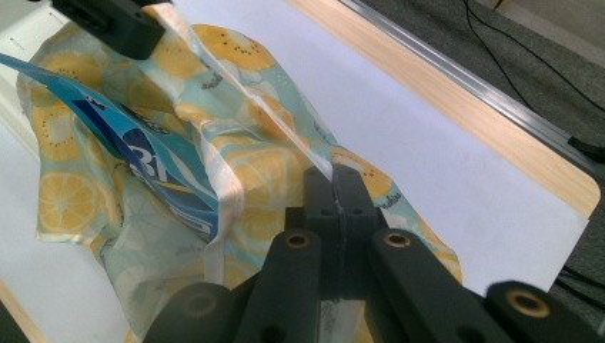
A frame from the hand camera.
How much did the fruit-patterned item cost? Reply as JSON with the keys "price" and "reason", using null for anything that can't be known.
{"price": null, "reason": "The photo doesn't show what it cost, so I can't tell."}
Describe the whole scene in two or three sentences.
A black gripper is holding a fruit-patterned bag in yellow and pale blue-green, with a blue packet showing in its opening. The bag is over a white surface with wood-look edging. Beyond the surface there is a grey floor with dark cables on it.
In the actual world, the bag at (143, 165) is how far from pixel (93, 283)? Reply in plain English.
~24.6 centimetres
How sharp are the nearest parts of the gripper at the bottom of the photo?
Somewhat blurry
